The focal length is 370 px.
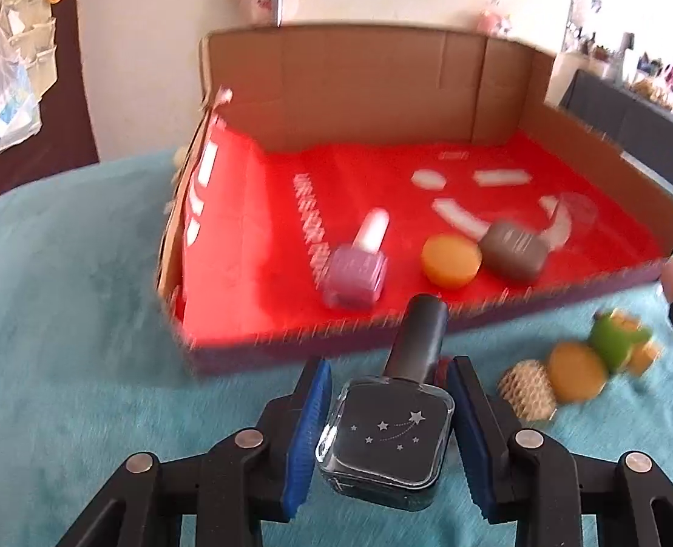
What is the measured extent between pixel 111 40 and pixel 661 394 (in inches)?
58.14

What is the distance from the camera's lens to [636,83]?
0.947m

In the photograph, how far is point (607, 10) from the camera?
90.8 cm

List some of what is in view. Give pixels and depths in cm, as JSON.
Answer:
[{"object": "cardboard box", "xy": [366, 85], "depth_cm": 33.9}, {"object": "dark nail polish bottle", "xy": [387, 440], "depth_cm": 9.1}]

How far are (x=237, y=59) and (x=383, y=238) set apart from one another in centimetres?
22.0

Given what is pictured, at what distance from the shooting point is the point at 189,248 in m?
0.199

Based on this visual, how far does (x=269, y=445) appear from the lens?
0.257 feet

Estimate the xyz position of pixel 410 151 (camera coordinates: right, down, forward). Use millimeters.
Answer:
(77, -131, 380)

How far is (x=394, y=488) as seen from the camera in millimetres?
83

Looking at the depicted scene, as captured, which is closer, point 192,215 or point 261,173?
point 192,215

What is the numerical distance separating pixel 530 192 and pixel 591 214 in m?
0.087

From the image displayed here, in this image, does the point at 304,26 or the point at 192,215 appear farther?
the point at 304,26

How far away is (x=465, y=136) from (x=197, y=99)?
1036 mm

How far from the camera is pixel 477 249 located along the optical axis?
0.794 feet

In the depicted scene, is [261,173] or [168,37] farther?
[168,37]

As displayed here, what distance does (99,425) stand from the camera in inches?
6.17

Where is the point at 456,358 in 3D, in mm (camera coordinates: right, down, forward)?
(35, 26, 106)

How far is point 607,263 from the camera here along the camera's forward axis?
0.811 ft
